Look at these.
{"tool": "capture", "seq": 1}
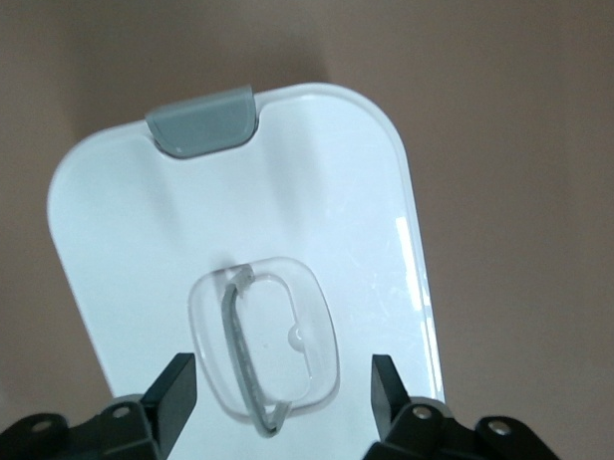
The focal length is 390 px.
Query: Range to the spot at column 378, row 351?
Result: about 27.8 cm
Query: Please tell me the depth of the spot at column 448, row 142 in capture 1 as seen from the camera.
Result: about 39.2 cm
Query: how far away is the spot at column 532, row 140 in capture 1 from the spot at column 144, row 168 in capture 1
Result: about 37.0 cm
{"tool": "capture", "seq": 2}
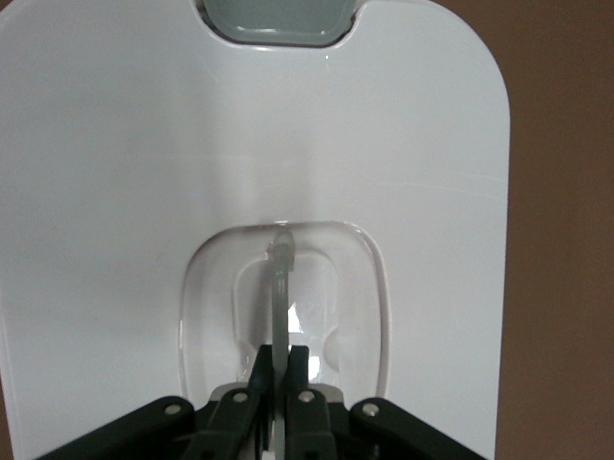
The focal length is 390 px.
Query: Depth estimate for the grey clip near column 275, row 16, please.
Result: about 16.5 cm
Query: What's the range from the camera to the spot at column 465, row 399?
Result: about 21.1 cm
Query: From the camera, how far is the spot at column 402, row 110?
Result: about 18.7 cm
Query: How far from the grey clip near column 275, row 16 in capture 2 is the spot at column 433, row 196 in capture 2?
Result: about 11.1 cm
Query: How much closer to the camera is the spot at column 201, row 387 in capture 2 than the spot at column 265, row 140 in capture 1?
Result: 6.3 cm
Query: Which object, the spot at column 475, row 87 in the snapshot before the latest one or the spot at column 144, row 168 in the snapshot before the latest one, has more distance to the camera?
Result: the spot at column 475, row 87 in the snapshot before the latest one
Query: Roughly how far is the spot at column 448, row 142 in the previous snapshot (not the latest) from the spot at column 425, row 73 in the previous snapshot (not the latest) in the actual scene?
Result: about 7.1 cm
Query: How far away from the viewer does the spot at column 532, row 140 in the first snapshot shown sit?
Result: about 39.5 cm
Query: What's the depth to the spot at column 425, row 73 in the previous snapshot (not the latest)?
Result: about 37.7 cm
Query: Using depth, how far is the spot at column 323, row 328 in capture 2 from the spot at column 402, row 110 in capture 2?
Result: about 11.1 cm
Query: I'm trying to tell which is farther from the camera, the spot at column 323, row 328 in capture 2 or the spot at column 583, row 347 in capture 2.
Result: the spot at column 583, row 347 in capture 2
